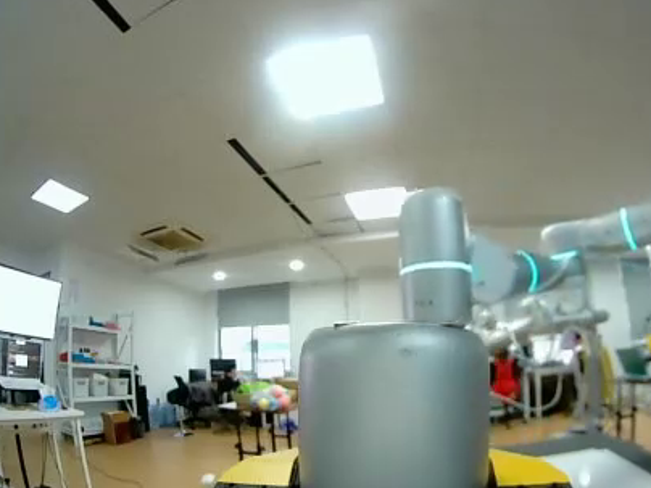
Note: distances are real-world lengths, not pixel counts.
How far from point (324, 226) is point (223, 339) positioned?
2.92 metres

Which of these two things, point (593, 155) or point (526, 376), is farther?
point (526, 376)

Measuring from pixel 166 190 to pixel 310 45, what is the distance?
2.01 metres

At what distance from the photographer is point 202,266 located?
4895mm

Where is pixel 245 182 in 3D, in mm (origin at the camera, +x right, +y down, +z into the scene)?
(-751, -580, 3099)

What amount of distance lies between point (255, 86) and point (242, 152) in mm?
708

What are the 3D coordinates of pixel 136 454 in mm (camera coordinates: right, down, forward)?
(-2224, 2078, 2785)

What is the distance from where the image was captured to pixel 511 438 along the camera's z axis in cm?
270.9

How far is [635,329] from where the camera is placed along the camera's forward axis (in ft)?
10.94

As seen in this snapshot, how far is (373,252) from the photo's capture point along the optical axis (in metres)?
4.77

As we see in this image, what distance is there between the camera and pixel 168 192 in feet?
10.11

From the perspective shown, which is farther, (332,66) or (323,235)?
(323,235)

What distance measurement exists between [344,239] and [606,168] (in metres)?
3.14

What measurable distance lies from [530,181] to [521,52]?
66.47 inches

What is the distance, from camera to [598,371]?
62.82 inches

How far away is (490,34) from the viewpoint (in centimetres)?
152.3

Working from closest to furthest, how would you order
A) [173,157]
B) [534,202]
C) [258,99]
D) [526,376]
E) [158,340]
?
1. [258,99]
2. [173,157]
3. [534,202]
4. [526,376]
5. [158,340]

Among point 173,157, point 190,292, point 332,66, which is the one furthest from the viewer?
point 190,292

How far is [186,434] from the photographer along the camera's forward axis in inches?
158.04

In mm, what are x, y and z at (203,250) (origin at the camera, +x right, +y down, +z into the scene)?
(-1707, 34, 4580)

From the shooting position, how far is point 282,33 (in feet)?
5.37

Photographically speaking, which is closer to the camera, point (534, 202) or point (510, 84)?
point (510, 84)

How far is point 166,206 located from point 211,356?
3315mm
